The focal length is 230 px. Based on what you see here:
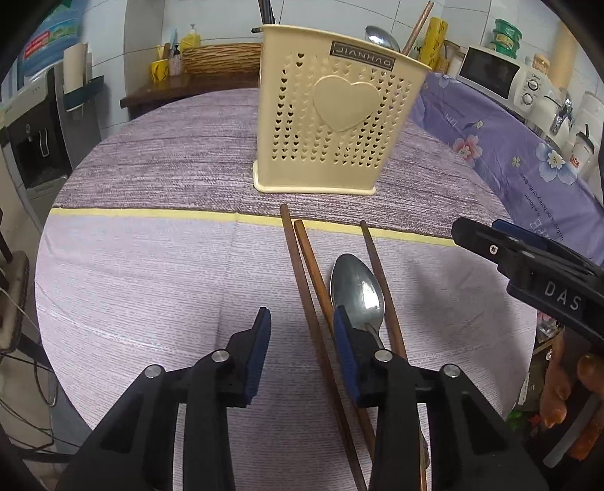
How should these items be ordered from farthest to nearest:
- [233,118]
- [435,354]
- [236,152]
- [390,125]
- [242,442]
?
[233,118] > [236,152] > [390,125] > [435,354] > [242,442]

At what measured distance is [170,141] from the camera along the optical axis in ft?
0.872

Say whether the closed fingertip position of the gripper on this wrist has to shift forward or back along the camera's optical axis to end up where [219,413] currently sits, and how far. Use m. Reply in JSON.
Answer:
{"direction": "back", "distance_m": 0.079}

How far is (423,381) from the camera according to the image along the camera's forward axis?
6.6 centimetres

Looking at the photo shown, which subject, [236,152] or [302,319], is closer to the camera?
[302,319]

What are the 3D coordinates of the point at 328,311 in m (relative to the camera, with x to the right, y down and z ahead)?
(0.016, 0.037, 0.146)

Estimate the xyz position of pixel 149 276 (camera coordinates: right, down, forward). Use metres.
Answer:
(-0.111, 0.017, 0.142)

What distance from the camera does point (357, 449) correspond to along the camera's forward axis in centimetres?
9.4

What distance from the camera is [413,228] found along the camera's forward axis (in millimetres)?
220

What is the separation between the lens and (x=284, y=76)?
0.130m

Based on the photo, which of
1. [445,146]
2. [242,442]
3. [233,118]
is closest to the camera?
[242,442]

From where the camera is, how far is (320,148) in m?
0.190

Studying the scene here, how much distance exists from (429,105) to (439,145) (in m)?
0.607

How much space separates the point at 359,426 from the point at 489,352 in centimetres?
13.5

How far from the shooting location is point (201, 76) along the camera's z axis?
1.932 ft

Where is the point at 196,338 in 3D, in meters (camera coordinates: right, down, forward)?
(-0.064, 0.052, 0.123)

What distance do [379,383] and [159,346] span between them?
0.124m

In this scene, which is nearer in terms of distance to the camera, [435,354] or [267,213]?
[435,354]

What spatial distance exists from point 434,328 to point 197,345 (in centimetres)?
16.6

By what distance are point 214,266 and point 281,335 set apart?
0.222 feet

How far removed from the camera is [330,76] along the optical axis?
13.3cm

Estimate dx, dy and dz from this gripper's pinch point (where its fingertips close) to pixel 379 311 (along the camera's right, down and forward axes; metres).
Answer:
(0.049, 0.002, 0.010)

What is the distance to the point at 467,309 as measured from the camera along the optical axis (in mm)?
165

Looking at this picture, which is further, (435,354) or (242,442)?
(435,354)

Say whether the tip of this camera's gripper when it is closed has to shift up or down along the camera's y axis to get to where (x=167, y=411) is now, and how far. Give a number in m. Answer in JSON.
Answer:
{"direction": "down", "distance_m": 0.017}

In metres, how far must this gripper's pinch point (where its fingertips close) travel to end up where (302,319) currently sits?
0.015
